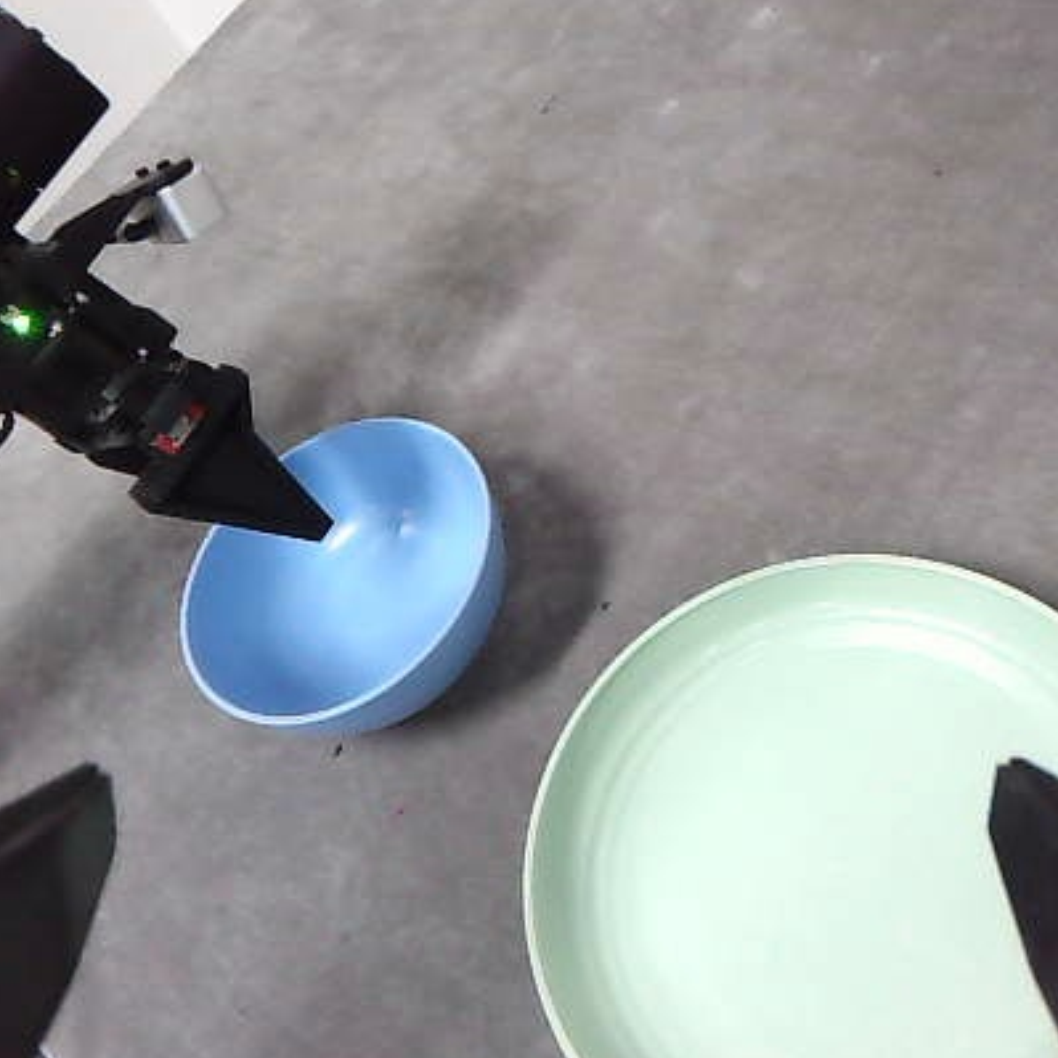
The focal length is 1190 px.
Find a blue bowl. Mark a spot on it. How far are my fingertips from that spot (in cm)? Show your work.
Where the fingertips would meet: at (561, 800), depth ~ 12.3 cm
Blue bowl: at (361, 597), depth ~ 49.6 cm
Forward = object depth - fingertip depth = 49.6 - 12.3 = 37.3 cm
Right of the fingertips ~ -8.0 cm
Down from the fingertips ~ 0.6 cm
Distance = sqrt(forward**2 + right**2 + down**2) = sqrt(37.3**2 + (-8.0)**2 + 0.6**2) = 38.2 cm
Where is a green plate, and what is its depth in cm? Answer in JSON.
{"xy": [860, 849], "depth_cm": 37.4}
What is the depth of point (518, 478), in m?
0.517
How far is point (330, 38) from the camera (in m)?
0.790
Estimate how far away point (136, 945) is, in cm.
46.2
